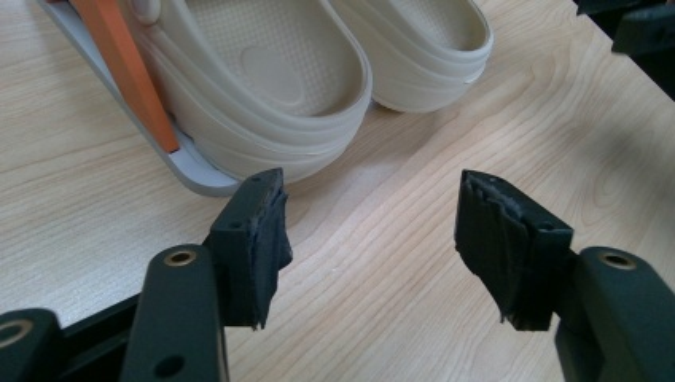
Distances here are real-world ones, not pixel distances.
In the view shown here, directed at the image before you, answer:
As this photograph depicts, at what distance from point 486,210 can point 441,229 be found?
5.48 inches

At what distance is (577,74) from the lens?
1.226 ft

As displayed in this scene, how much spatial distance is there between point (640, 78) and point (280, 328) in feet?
1.71

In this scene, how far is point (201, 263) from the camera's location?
0.222 feet

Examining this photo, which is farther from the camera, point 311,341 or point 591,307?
point 311,341

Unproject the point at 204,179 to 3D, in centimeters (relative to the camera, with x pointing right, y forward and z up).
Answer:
(-6.5, 17.0, 0.6)

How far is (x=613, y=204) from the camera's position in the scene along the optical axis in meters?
0.30

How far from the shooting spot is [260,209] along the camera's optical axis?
0.08m

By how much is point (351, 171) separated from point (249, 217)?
0.14 m

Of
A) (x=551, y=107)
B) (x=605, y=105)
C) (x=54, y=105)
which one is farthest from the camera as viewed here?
(x=605, y=105)

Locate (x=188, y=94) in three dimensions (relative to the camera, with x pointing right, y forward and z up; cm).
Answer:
(-6.3, 14.5, 4.1)

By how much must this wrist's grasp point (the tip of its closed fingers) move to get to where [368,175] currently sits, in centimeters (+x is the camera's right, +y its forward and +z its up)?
(1.0, 10.8, 1.2)

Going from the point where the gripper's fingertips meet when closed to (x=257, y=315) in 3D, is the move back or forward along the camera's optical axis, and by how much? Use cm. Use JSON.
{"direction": "back", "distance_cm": 3.5}

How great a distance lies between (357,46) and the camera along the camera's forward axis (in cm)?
16.7

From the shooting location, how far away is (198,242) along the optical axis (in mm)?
167

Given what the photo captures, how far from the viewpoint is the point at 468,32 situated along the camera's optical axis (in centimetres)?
22.5

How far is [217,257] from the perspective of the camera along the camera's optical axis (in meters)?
0.07

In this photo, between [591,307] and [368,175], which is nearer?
[591,307]

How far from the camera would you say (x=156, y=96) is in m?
0.15

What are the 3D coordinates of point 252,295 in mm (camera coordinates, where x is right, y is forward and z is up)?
(-18, 74, -22)

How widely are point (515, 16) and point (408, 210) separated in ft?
1.00

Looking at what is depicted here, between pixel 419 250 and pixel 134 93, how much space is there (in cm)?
17.0

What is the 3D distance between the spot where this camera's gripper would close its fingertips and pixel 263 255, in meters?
0.04

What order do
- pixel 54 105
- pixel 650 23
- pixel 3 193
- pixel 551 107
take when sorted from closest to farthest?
pixel 3 193, pixel 54 105, pixel 650 23, pixel 551 107

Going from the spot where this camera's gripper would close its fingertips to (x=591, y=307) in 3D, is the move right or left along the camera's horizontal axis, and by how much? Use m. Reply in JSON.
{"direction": "right", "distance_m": 0.035}

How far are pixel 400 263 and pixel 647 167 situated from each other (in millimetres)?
311

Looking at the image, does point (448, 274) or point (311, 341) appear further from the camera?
point (448, 274)
